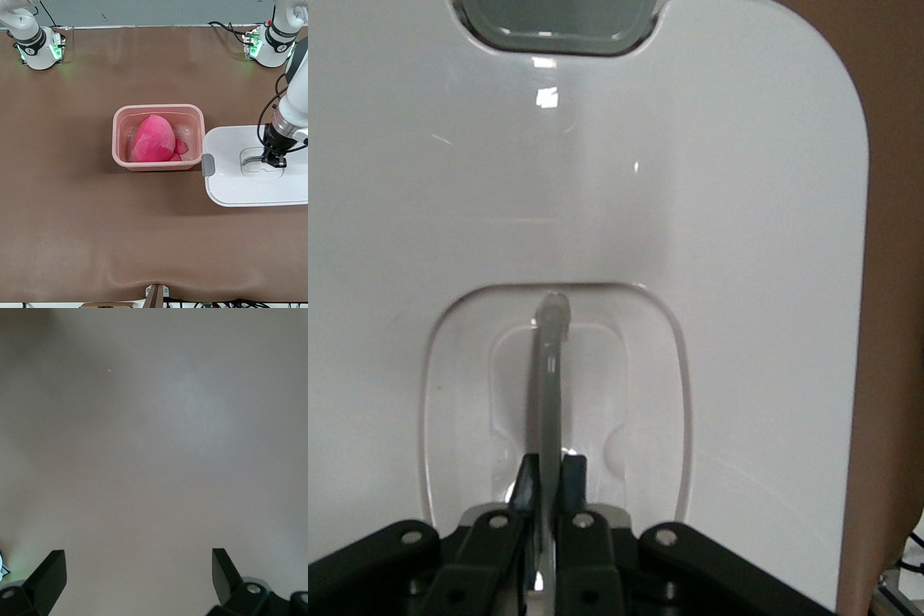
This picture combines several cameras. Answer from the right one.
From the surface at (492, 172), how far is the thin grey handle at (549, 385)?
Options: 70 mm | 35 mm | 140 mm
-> 70 mm
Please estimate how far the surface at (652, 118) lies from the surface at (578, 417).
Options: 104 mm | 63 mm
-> 104 mm
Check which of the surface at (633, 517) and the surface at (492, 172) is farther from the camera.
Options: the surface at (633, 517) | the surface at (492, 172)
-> the surface at (633, 517)
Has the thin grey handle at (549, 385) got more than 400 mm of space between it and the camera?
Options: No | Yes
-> No
